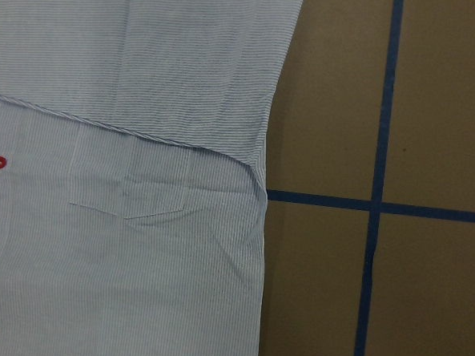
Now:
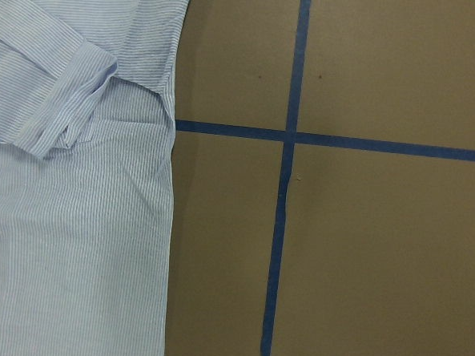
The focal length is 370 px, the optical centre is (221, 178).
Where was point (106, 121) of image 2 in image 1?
[197, 191]
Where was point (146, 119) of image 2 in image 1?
[237, 189]
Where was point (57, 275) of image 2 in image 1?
[148, 341]
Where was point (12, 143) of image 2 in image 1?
[103, 211]
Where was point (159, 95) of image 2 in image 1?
[249, 166]
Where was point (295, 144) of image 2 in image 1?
[381, 213]
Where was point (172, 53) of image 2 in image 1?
[263, 128]
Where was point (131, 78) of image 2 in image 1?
[222, 150]
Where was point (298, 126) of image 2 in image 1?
[383, 196]
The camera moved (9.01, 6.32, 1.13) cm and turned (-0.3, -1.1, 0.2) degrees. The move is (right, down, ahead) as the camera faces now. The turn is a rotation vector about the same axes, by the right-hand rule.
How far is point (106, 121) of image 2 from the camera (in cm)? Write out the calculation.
Same point in image 1: (197, 191)
Lens distortion: small
Without the rotation = (197, 191) rotated by (0.3, 1.1, -0.2) degrees = (204, 189)
Disparity in x = 204 - 106 = 98 px
Pixels from centre = 204 - 221 = -17 px
Depth = (focal length × move right - pixels from centre × move ahead) / disparity = (370 × 9.01 - (-17) × 1.13) / 98 = (3333.7 - (-19.21)) / 98 = 3352.91 / 98 = 34.2 cm
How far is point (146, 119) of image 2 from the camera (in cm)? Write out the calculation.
Same point in image 1: (237, 189)
Lens distortion: small
Without the rotation = (237, 189) rotated by (0.3, 1.1, -0.2) degrees = (244, 187)
Disparity in x = 244 - 146 = 98 px
Pixels from centre = 244 - 221 = 23 px
Depth = (focal length × move right - pixels from centre × move ahead) / disparity = (370 × 9.01 - 23 × 1.13) / 98 = (3333.7 - 25.99) / 98 = 3307.71 / 98 = 33.8 cm
